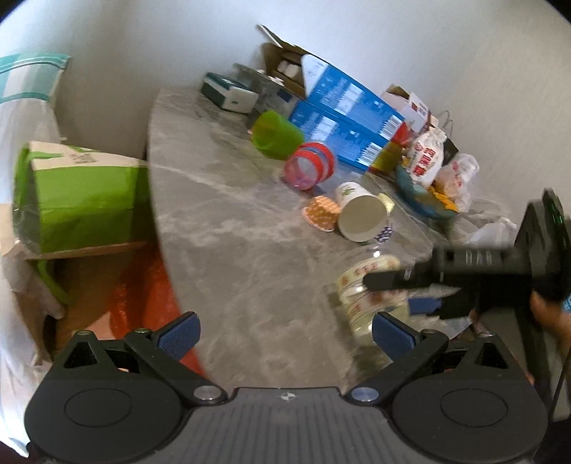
Query: What distance separates the green cup at [275, 134] from the spot at [275, 89]? Answer in meters.
Result: Around 0.233m
Query: What depth does the camera see the green cup at [275, 134] at? Answer in meters.
Result: Around 0.422m
Query: Tell me the distance between the camera and the spot at [302, 254]. Answer in meters.
Result: Around 0.288m
Query: Estimate the real-world distance between the spot at [294, 79] and the spot at [354, 227]. Answer in meters.
Result: Around 0.417m
Query: What is the distance between the camera and the spot at [294, 79]? Answer in meters.
Result: Around 0.527m
Query: How far into the scene is the spot at [172, 131], counting from the camera? Answer in meters.
Result: Around 0.359m
Query: What's the z-distance of the spot at [275, 89] from the camera? Answer in meters.
Result: Around 0.552m
Query: Could you tell me how far apart the spot at [276, 92] and the spot at [172, 131] really are? Answer in meters.
Result: Around 0.315m
